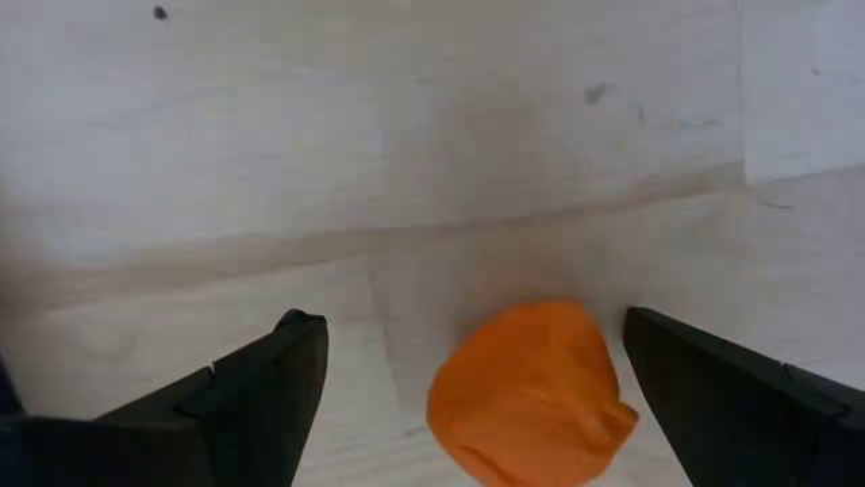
Operator: Where's the small orange ball relative to you, gripper frame, all three ways in centimeters? Format: JSON Positive means right and down and forward.
Robot: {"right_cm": 0.9, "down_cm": 0.2, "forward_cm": -2.3}
